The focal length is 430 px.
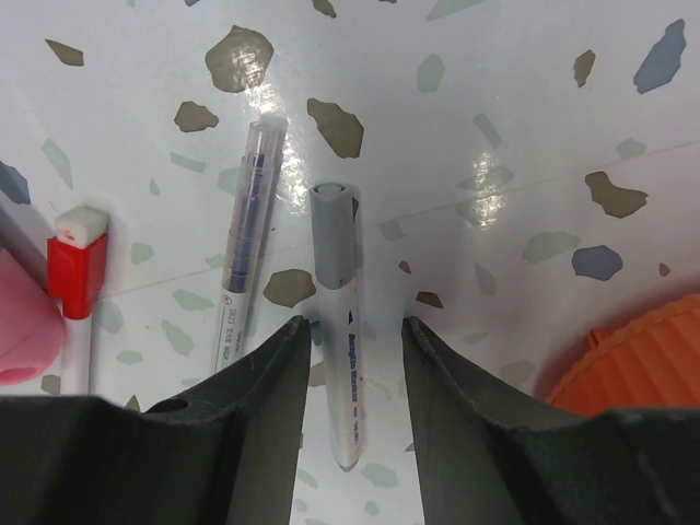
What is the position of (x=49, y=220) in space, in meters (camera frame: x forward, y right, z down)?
(0.142, -0.103, -0.016)

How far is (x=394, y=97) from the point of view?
0.372 ft

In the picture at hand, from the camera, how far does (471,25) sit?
0.339ft

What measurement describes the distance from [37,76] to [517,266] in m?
0.15

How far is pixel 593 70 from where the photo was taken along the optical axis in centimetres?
10.6

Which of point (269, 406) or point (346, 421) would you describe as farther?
point (346, 421)

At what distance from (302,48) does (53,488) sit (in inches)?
4.21

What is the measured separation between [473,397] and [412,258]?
0.07m

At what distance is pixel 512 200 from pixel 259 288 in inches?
3.42

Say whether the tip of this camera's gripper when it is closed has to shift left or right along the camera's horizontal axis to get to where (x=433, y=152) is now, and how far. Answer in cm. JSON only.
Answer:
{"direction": "right", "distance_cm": 2.2}

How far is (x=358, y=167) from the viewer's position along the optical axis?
12.4cm

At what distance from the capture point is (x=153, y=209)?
13.7 centimetres

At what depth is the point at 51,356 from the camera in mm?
146

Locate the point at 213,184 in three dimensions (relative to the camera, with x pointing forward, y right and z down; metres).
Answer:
(0.131, -0.044, -0.026)

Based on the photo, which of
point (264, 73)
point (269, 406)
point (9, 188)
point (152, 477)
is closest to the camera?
point (152, 477)

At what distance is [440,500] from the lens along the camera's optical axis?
80mm

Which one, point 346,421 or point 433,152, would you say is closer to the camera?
point 433,152

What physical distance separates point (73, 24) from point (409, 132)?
0.303 feet

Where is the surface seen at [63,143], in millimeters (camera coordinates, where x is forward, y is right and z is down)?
(128, -89, -38)

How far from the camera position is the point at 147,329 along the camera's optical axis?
6.45 inches

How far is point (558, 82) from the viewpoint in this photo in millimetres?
108

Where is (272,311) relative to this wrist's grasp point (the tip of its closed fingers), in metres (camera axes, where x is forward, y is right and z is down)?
(0.004, -0.029, -0.003)

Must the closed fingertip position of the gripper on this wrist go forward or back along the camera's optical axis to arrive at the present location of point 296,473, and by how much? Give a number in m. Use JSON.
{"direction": "forward", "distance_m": 0.054}

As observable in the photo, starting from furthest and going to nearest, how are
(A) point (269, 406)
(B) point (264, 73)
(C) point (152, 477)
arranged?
1. (B) point (264, 73)
2. (A) point (269, 406)
3. (C) point (152, 477)

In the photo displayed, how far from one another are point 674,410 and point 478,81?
0.10 metres

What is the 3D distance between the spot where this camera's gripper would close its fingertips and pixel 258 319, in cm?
3.6

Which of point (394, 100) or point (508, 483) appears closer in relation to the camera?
point (508, 483)
